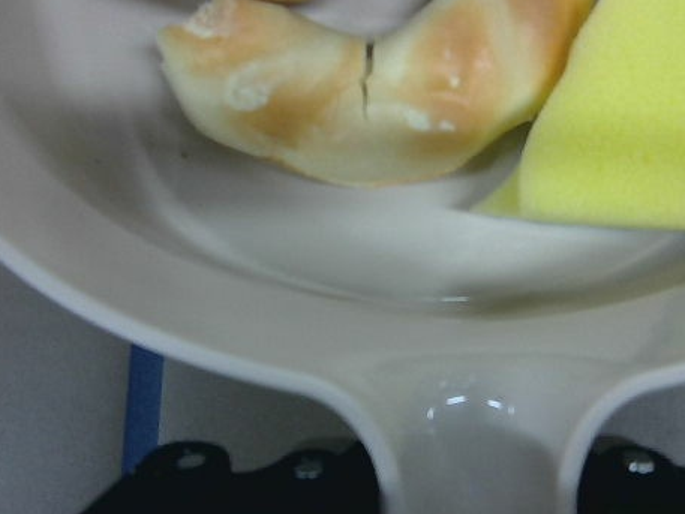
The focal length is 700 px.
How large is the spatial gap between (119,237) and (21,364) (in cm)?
7.2

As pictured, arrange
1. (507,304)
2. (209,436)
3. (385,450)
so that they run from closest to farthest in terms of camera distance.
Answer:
(385,450) < (507,304) < (209,436)

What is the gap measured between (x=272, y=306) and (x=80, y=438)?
0.280 ft

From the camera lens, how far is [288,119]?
149 mm

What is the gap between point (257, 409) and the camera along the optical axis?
19.8 centimetres

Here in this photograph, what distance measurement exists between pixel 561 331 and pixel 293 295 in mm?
59

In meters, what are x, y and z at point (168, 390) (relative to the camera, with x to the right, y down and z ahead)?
(-0.048, 0.037, 0.202)

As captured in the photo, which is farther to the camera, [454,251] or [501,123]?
[454,251]

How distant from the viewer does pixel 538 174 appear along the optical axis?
14.3 centimetres

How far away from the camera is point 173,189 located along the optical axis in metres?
0.172

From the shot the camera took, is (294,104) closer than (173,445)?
No

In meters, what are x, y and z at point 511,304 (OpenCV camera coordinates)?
(0.039, 0.011, 0.159)

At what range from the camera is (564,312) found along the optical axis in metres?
0.151

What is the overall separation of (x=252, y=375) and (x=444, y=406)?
0.034 m

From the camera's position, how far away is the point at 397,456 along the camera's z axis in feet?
0.366

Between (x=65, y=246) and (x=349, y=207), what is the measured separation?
62mm

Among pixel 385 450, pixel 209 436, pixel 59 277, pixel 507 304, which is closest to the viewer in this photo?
pixel 385 450

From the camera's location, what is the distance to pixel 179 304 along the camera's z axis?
0.144 meters

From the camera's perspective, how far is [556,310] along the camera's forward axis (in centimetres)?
15.2

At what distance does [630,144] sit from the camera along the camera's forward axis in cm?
13.9

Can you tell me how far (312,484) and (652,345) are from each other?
2.76 inches

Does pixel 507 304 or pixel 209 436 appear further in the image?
pixel 209 436

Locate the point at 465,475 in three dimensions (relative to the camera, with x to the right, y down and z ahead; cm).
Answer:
(2.0, 3.6, 11.4)
